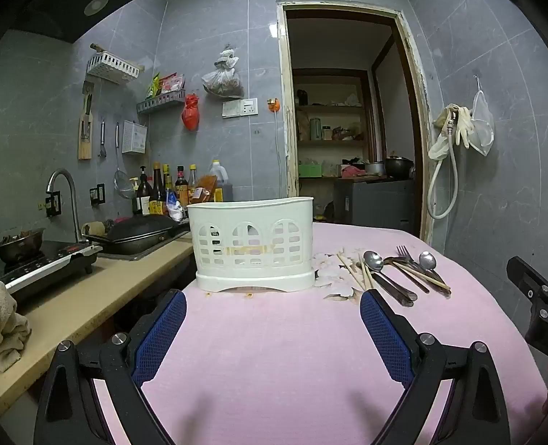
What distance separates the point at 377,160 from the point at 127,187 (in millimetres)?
2149

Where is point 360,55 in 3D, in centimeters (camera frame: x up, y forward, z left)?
(177.3, 172.4, -91.4)

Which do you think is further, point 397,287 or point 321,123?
point 321,123

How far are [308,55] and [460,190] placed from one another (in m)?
2.035

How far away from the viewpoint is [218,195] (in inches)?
37.33

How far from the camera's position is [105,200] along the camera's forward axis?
717 mm

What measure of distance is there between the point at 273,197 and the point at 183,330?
85.8 cm

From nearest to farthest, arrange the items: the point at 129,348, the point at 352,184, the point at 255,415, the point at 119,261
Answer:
the point at 129,348 → the point at 255,415 → the point at 119,261 → the point at 352,184

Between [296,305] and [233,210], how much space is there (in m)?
0.150

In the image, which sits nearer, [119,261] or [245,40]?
[119,261]

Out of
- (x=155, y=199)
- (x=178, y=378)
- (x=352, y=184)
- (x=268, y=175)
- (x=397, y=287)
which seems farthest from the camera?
(x=352, y=184)

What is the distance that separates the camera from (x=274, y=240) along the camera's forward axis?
304 mm

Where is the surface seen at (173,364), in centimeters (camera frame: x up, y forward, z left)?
(-13.3, 16.0, 9.4)

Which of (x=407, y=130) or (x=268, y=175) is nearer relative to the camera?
(x=268, y=175)

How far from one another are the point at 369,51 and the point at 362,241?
84.09 inches

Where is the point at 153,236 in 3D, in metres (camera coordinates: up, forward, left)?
(-0.038, 0.576, 0.349)

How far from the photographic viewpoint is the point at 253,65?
0.903 m

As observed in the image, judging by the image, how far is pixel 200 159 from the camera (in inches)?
40.53

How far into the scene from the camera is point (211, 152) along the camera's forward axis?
1017mm

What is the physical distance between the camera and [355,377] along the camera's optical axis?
5.69 inches

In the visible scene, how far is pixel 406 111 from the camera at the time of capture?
128.2cm

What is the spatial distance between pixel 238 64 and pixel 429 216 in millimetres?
1241

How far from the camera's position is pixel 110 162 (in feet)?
2.525
